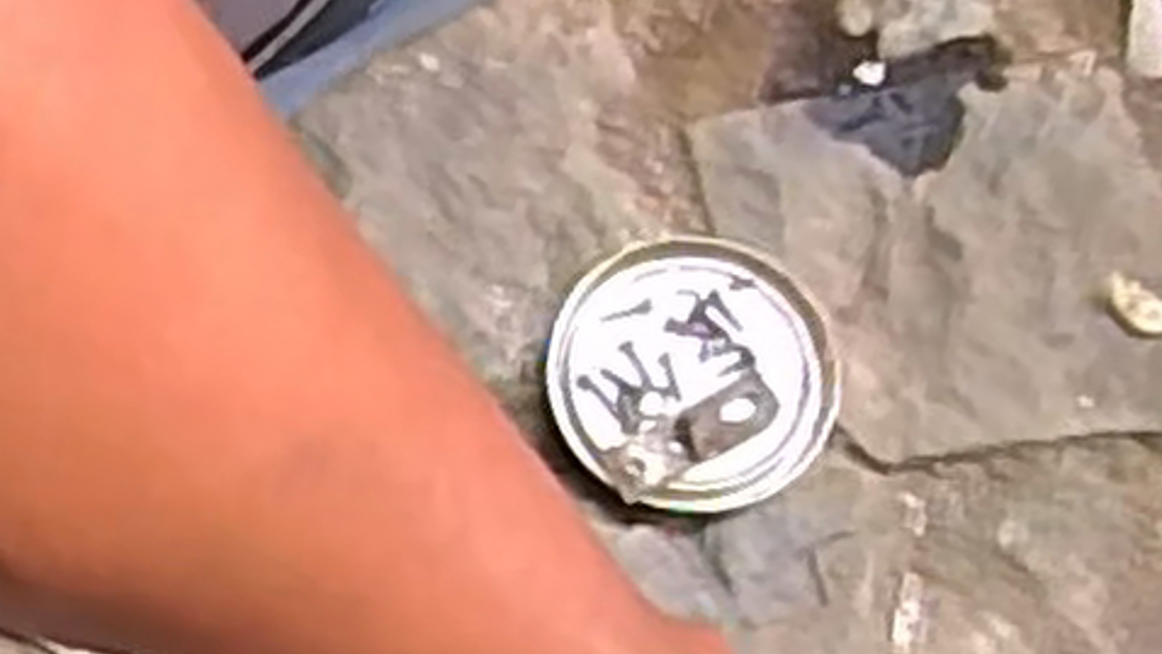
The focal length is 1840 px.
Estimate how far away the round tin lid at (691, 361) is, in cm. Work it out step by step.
Endpoints: (542, 378), (840, 378)
Actual size ≈ 11.1 cm
Size in the image = 840 − 542 = 298 px
Depth = focal length × actual size / size in the image = 1840 × 11.1 / 298 = 68.5 cm
